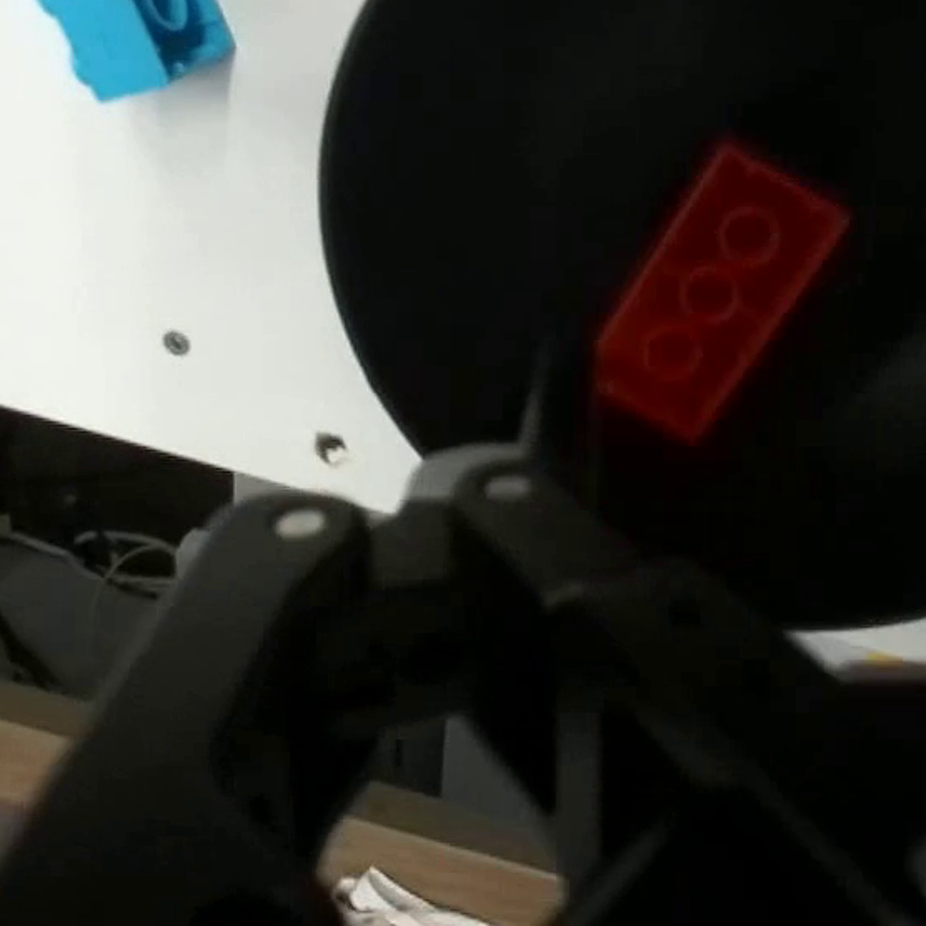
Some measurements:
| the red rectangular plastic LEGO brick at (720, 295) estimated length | 6.4 cm. |
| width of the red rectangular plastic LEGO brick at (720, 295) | 3.2 cm. |
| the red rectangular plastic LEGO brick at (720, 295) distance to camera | 26.0 cm. |
